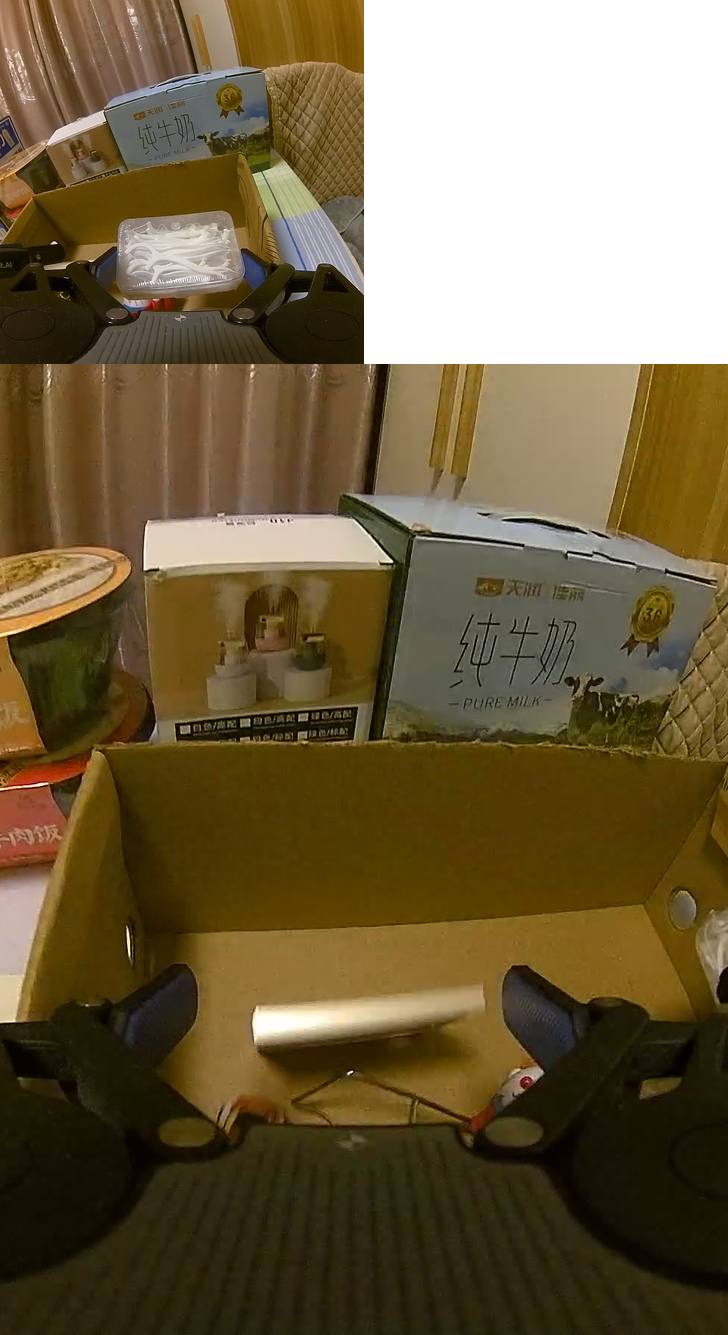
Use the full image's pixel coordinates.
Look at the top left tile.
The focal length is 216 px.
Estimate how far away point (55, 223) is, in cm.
33.1
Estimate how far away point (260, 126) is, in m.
0.351
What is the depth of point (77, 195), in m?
0.289
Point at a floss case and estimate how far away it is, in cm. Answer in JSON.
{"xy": [179, 254], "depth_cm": 12.1}
